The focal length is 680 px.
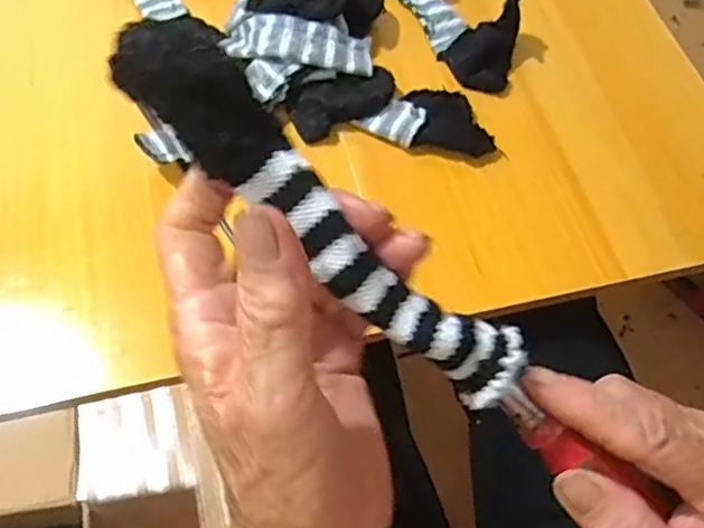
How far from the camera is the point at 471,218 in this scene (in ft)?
1.604

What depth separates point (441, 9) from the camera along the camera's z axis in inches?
22.65

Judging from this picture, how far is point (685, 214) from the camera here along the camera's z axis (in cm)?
49.8

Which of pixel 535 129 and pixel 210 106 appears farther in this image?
pixel 535 129

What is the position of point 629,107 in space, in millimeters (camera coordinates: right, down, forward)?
(220, -124, 546)

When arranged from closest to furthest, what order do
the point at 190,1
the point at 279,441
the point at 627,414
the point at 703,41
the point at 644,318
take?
the point at 279,441
the point at 627,414
the point at 190,1
the point at 644,318
the point at 703,41

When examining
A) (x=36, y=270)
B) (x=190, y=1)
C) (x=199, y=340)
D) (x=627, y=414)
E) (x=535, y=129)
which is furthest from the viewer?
(x=190, y=1)

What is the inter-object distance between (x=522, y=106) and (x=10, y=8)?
1.460 ft

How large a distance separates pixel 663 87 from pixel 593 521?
1.371 ft

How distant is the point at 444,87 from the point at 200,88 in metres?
0.372

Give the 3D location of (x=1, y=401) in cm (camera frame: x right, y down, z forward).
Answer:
(-22.2, 8.7, 42.3)

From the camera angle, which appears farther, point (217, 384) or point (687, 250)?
point (687, 250)

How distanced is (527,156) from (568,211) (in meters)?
0.057

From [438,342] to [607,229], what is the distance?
0.307 metres

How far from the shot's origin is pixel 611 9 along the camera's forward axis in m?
0.593

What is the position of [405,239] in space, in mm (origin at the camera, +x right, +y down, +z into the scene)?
(18, -8, 224)

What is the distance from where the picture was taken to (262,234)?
0.605 ft

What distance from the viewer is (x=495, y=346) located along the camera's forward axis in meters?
0.234

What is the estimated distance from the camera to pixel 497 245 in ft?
1.565

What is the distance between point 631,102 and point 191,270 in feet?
1.458

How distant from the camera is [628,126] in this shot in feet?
1.767

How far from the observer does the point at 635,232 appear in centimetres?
48.8

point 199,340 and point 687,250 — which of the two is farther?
point 687,250
